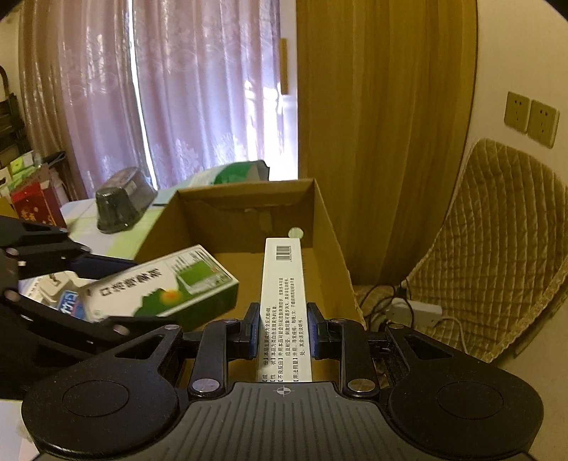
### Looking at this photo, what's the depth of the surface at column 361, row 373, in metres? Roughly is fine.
About 0.06 metres from the camera.

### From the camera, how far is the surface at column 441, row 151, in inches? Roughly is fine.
Roughly 25 inches.

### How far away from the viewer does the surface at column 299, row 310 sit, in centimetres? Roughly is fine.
I'd say 13 centimetres.

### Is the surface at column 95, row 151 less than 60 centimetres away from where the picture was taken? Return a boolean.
False

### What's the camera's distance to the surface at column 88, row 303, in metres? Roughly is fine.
Somewhere near 0.14 metres.

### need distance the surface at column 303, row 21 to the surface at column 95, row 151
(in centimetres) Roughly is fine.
Just about 152 centimetres.

